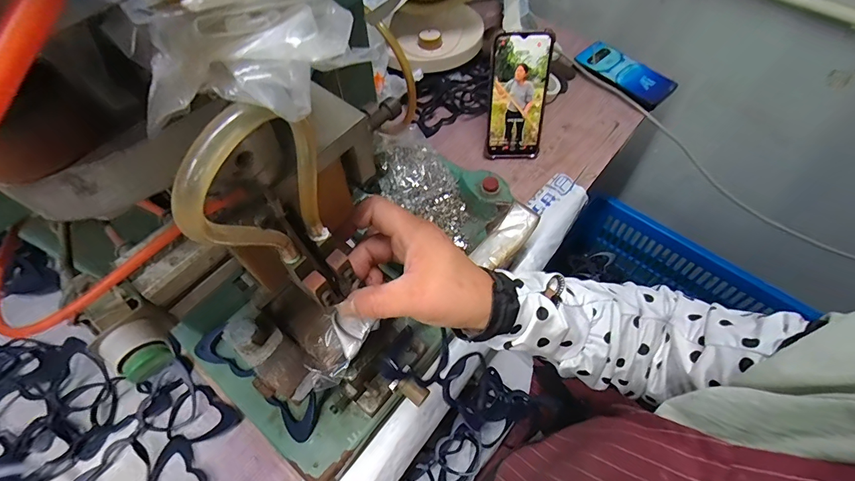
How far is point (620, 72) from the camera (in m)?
0.666
